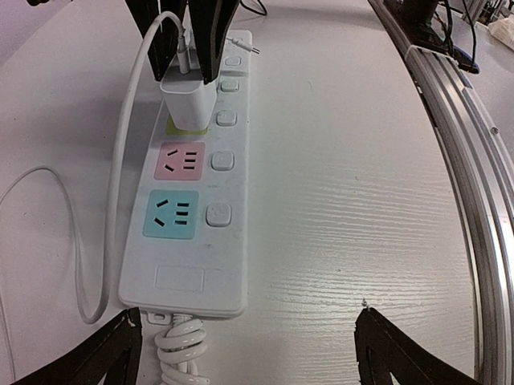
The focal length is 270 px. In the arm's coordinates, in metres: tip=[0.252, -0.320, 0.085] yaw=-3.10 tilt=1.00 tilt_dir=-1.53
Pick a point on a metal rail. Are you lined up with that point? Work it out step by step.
Metal rail: at (477, 158)
Spot straight below the gripper: (248, 334)
Gap right in the image ≈ 0.250 m
Gap up in the image ≈ 0.144 m
Image right, in the arm's axes = (cos(yaw), sin(yaw)) = (cos(-3.10), sin(-3.10)) = (-0.999, -0.042)
Image up, in the arm's axes = (-sin(yaw), cos(yaw)) = (0.042, -0.999)
Move = gap right · image right + gap up · image up = 0.250 · (-0.999, -0.042) + 0.144 · (0.042, -0.999) = (-0.244, -0.154) m
Goal = tip + move = (0.252, -0.320) + (-0.244, -0.154) = (0.008, -0.474) m
Distance to move = √((-0.244)² + (-0.154)²) = 0.289 m
Lined up (within 0.02 m)? 0.289 ≥ 0.02, so no
